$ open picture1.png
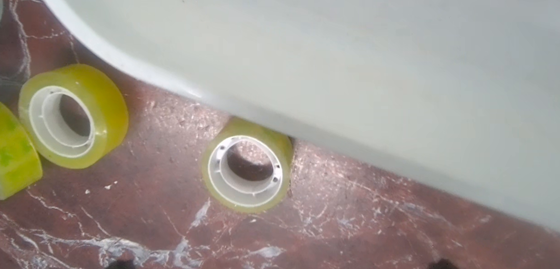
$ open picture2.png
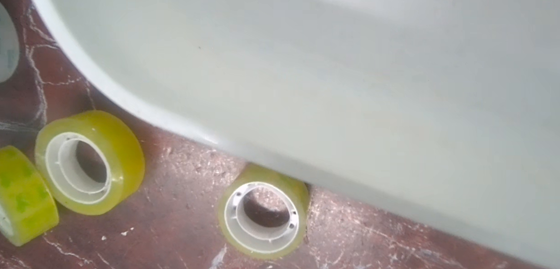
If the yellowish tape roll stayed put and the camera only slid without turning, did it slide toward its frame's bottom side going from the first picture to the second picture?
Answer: no
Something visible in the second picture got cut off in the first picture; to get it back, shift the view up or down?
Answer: up
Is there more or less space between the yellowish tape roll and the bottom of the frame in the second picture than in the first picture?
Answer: less
